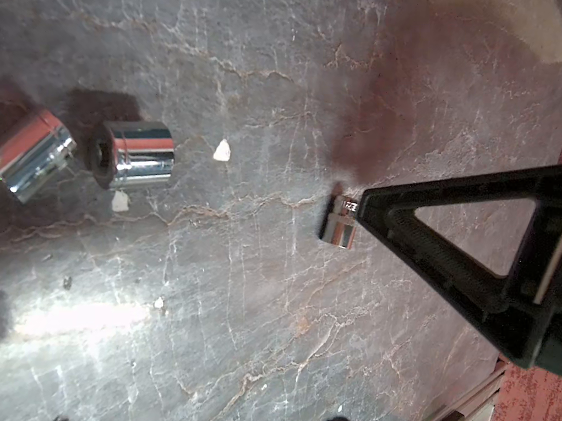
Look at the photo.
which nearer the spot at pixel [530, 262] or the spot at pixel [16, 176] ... The spot at pixel [16, 176].
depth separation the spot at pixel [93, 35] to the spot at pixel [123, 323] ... 2.6 centimetres.
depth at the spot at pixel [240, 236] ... 17.0 centimetres.
